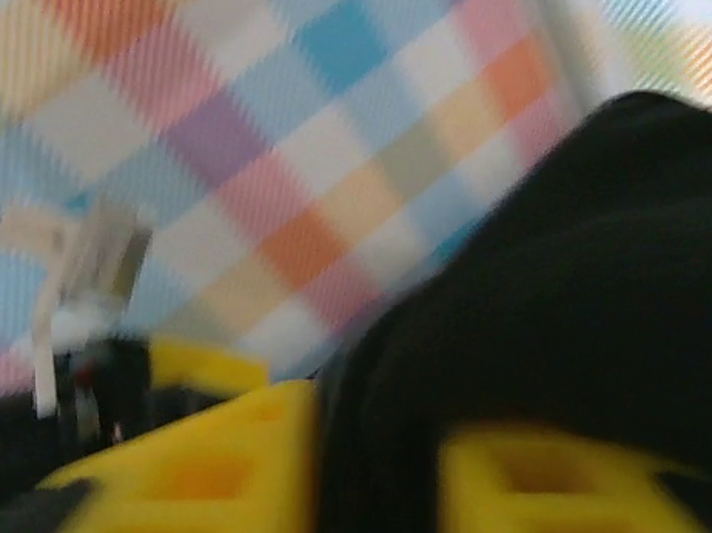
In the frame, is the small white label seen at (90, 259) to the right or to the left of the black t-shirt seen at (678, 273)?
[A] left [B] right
[A] left
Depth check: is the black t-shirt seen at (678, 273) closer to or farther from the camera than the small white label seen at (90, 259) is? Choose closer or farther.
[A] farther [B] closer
[B] closer
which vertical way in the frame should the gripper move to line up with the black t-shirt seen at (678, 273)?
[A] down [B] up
[B] up
